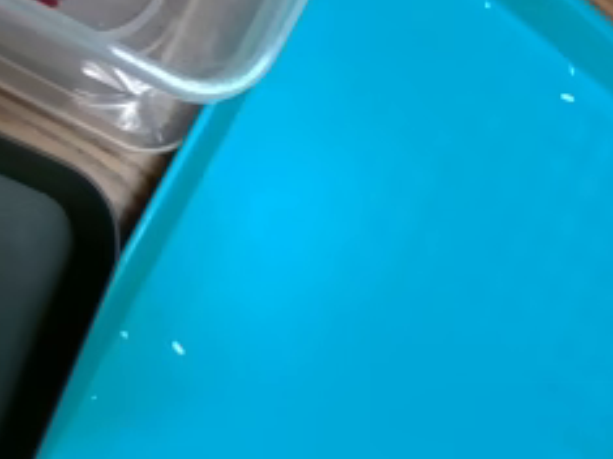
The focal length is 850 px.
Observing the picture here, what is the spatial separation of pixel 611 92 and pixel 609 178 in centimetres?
3.6

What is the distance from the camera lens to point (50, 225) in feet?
0.94

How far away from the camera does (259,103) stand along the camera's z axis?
1.024ft

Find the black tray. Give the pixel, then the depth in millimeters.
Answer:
(40,236), 285 millimeters

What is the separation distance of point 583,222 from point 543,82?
0.201 ft

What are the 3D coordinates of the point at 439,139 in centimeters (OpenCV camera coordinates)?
(5.2, -3.4, 33.8)

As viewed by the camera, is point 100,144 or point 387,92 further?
point 387,92

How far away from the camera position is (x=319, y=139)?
321 mm

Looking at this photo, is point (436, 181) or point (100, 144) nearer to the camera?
point (100, 144)

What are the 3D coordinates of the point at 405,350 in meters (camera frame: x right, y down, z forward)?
(0.040, 0.049, 0.337)

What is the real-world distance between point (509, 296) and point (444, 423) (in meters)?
0.06

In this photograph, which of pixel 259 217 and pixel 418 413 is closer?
pixel 259 217

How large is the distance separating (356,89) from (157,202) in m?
0.09

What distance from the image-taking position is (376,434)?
33.4 cm

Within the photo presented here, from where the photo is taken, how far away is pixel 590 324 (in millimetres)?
367

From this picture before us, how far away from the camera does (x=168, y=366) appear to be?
0.30 metres

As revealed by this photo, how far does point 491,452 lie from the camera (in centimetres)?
35.3

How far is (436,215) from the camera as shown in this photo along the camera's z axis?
339 millimetres
